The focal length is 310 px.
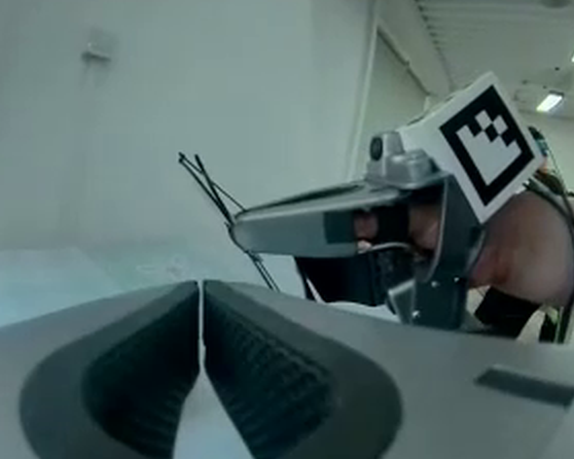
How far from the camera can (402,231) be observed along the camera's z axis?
19.1 cm

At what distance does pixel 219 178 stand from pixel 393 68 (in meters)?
2.585

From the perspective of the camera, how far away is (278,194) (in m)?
1.657

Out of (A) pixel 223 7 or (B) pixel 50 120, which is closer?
(B) pixel 50 120

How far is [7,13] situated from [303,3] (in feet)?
4.391

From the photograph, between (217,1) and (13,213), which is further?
(217,1)

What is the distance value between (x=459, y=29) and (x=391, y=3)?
115.2cm

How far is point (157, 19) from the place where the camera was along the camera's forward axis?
0.747 meters

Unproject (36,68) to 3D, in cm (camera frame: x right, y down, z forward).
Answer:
(-62.3, -37.3, 53.6)

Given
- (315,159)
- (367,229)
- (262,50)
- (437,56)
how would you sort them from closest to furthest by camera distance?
(367,229) < (262,50) < (315,159) < (437,56)

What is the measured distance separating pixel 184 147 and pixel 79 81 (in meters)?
0.450

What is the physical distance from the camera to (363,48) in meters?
1.979

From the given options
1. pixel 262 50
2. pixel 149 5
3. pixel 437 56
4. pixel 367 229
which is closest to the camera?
pixel 367 229

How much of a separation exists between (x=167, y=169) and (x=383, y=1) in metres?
2.281

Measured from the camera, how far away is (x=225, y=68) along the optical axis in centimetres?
105.0

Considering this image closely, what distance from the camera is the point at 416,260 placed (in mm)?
203

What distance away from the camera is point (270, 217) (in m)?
0.191

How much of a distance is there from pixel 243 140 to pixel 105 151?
62.1 centimetres

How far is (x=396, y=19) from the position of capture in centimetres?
241.4

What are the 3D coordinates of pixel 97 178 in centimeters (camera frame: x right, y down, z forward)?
(-56.5, -13.1, 81.7)

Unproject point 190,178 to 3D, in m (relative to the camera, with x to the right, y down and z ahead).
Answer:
(-0.358, -0.184, 1.120)

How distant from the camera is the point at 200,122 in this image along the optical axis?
105.3cm
